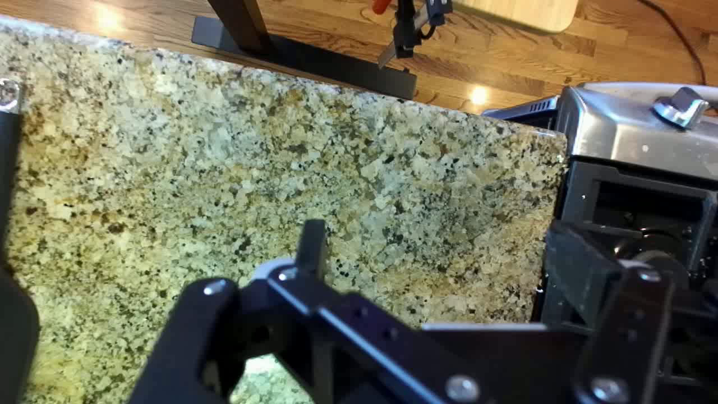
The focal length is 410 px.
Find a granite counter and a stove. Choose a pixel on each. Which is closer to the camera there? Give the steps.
Granite counter: at (280, 168), depth ≈ 42.9 cm
Stove: at (645, 140), depth ≈ 50.1 cm
Comparison: 42.9 < 50.1
Closer to the camera: granite counter
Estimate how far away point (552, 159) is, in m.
0.462
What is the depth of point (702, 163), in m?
0.509
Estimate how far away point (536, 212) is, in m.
0.468
